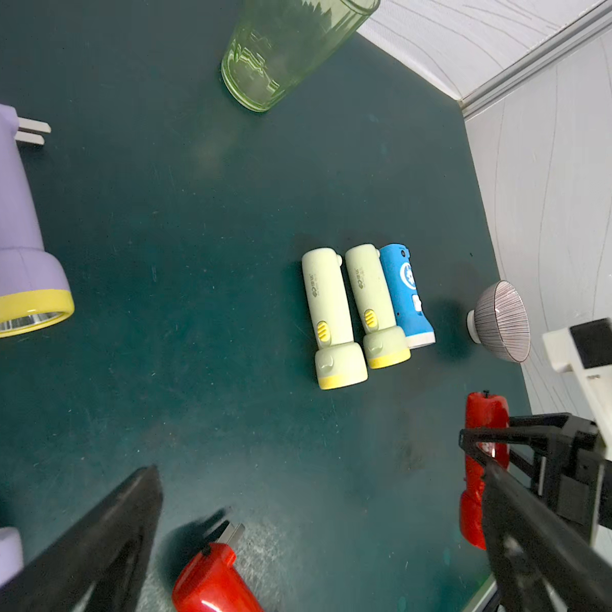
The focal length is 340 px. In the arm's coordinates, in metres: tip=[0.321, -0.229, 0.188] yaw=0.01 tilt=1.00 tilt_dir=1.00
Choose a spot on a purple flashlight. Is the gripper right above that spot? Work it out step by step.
Purple flashlight: at (9, 285)
Going straight down, the gripper lands at: (148, 447)
Offset right in the image ≈ -0.084 m
Offset up in the image ≈ 0.075 m
Image right, in the arm's axes = (cos(yaw), sin(yaw)) = (cos(0.01), sin(0.01)) = (1.000, 0.010)
Image up, in the arm's axes = (-sin(yaw), cos(yaw)) = (-0.010, 1.000)
Move = offset right * image right + offset up * image up = -0.084 * (1.000, 0.010) + 0.075 * (-0.010, 1.000) = (-0.085, 0.074) m
New position = tip + move = (0.321, -0.229) + (-0.085, 0.074) = (0.236, -0.155) m
Length of the move = sqrt((-0.085)^2 + 0.074^2) = 0.113 m
Lined up (within 0.02 m)? 0.113 >= 0.02, so no
